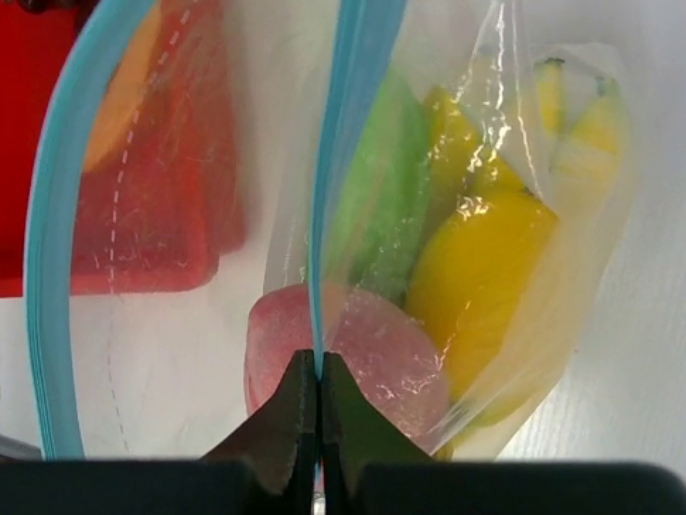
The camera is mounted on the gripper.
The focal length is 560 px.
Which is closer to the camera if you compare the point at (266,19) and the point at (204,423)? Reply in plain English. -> Of the two, the point at (266,19) and the point at (204,423), the one nearest the camera is the point at (266,19).
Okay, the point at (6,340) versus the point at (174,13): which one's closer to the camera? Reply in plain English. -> Of the point at (6,340) and the point at (174,13), the lower depth value goes to the point at (174,13).
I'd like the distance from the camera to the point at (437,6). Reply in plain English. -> From the lens, the point at (437,6) is about 13.0 inches away.
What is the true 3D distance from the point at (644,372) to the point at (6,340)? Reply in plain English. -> distance from the point at (644,372) to the point at (6,340) is roughly 19.3 inches
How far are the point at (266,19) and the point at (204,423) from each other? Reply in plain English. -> distance from the point at (266,19) to the point at (204,423) is roughly 11.6 inches
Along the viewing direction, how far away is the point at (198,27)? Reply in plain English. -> The point at (198,27) lies at roughly 14.6 inches from the camera.
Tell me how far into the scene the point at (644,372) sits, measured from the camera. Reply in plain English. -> Relative to the camera, the point at (644,372) sits at a depth of 12.1 inches.
